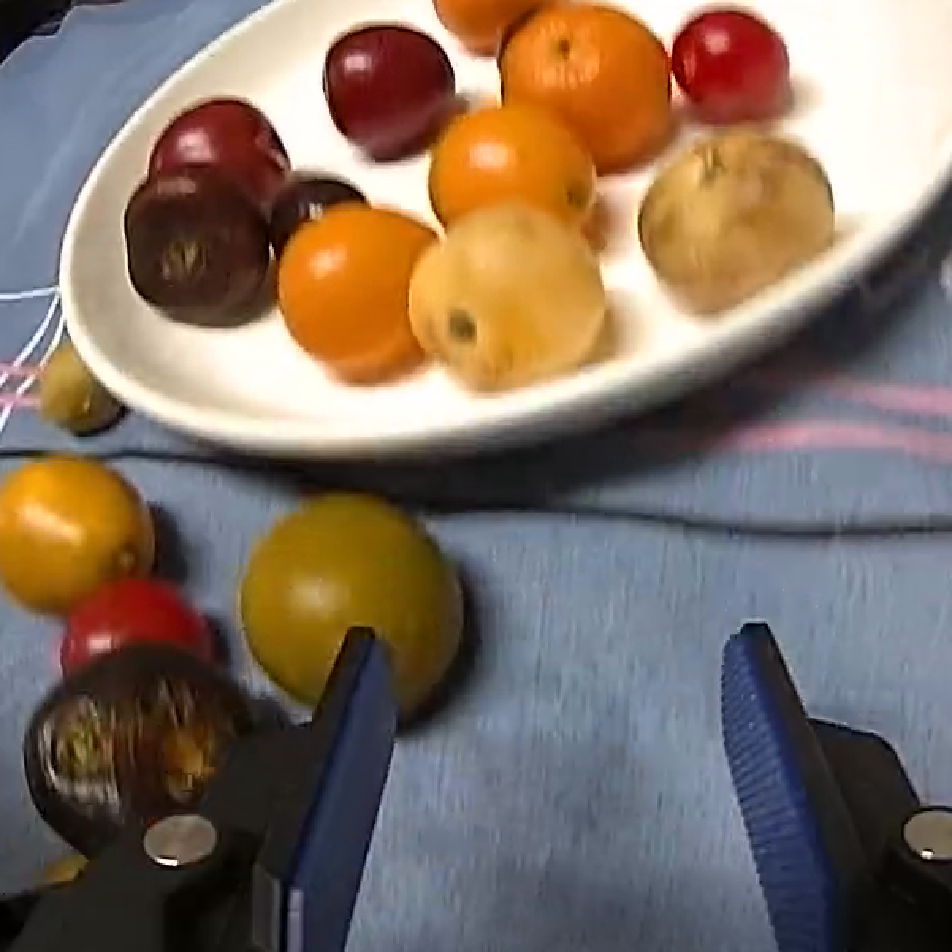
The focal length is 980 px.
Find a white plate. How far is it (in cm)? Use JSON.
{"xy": [895, 5], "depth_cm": 24.1}
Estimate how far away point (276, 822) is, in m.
0.081
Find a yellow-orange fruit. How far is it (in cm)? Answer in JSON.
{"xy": [67, 533], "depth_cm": 18.0}
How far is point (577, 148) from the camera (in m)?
0.210
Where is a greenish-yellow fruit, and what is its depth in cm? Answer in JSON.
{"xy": [350, 597], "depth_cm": 15.1}
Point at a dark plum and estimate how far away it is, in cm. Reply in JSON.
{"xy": [132, 743], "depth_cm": 13.2}
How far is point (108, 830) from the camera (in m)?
0.127
